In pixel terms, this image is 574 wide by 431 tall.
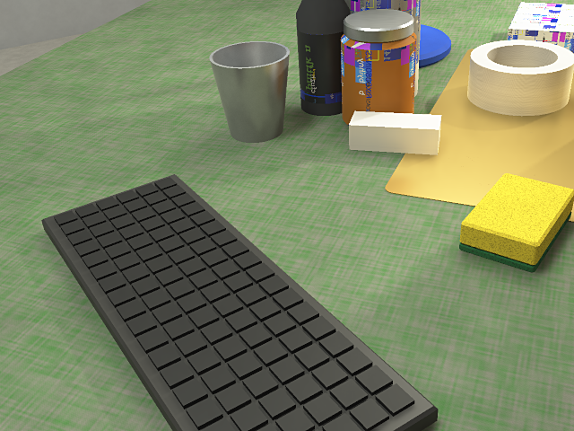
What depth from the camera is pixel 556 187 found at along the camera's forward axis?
55.1 centimetres

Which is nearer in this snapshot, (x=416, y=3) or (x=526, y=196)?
(x=526, y=196)

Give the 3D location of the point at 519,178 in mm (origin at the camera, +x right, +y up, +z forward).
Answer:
(197, 32, 567)

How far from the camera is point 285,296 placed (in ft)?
1.54

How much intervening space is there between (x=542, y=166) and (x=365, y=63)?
0.20 m

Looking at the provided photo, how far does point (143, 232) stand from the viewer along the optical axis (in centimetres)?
55.9

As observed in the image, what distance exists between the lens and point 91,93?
0.87 m

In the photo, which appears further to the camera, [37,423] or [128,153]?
[128,153]

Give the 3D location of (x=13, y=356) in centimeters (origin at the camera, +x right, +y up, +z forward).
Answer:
(-18.9, -9.7, 46.2)

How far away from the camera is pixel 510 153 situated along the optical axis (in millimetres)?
661

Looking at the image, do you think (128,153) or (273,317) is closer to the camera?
(273,317)

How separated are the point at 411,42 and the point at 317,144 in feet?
0.46

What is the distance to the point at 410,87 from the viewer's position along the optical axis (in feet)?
2.30

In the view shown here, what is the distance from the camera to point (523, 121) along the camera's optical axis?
719mm

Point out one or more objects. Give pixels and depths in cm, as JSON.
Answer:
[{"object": "keyboard", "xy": [223, 321], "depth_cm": 45.7}, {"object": "cup", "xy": [252, 88], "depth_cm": 67.7}, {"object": "block", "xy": [395, 132], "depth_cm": 66.6}, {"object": "sponge", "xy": [517, 222], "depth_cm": 51.2}]

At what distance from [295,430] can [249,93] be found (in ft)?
1.30

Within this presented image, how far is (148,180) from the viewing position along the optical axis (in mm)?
664

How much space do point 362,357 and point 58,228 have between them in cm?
29.8
